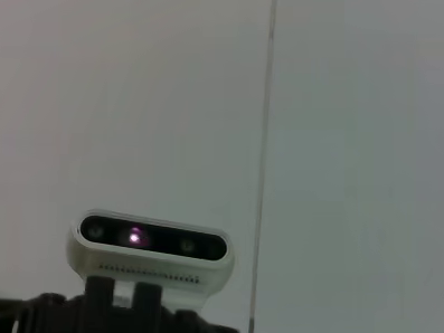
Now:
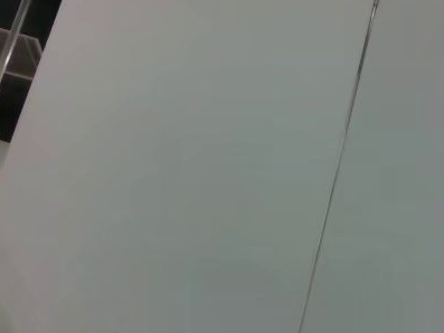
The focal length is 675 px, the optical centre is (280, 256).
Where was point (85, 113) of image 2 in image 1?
out of view
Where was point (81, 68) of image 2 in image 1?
out of view
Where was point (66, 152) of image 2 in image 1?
out of view
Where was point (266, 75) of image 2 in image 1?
out of view
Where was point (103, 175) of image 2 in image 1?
out of view
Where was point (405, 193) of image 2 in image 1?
out of view
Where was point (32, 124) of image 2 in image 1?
out of view
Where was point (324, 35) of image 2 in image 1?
out of view
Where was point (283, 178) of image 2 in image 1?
out of view
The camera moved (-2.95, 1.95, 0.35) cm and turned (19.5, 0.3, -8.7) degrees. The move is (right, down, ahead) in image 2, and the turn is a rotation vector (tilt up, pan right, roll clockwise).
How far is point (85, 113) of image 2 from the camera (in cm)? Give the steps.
Match in image 1: out of view, so can't triangulate
Depth ~ 69.9 cm
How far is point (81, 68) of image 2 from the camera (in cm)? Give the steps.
Match in image 1: out of view, so can't triangulate
Depth ~ 71.0 cm
